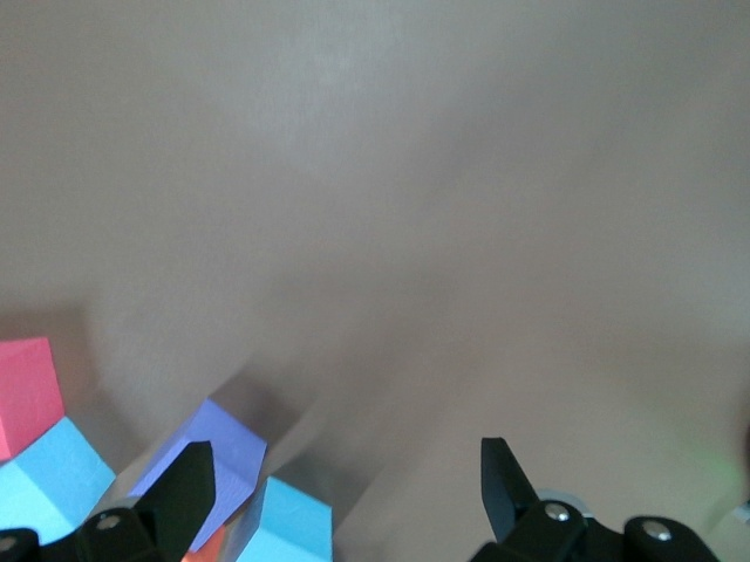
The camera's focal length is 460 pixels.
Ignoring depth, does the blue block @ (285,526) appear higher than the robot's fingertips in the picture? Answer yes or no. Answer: No.
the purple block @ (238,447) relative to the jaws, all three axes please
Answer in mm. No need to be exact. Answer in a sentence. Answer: You'd move 87 mm left, 75 mm down and 150 mm forward.
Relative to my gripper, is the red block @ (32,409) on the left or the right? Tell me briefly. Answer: Left, I think.
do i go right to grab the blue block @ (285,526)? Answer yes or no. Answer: no
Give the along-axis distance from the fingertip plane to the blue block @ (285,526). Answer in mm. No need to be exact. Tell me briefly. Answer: About 144 mm, forward only.
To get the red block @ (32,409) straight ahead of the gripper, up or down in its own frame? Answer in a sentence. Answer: In the gripper's frame, pointing straight at the red block @ (32,409) requires the gripper to move down.
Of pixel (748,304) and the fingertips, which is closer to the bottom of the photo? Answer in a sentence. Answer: The fingertips are nearer the bottom of the photo than pixel (748,304).
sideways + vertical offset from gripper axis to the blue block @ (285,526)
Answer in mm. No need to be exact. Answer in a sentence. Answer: To line the gripper up with the blue block @ (285,526) in its own frame, it should move 54 mm left and 132 mm down.
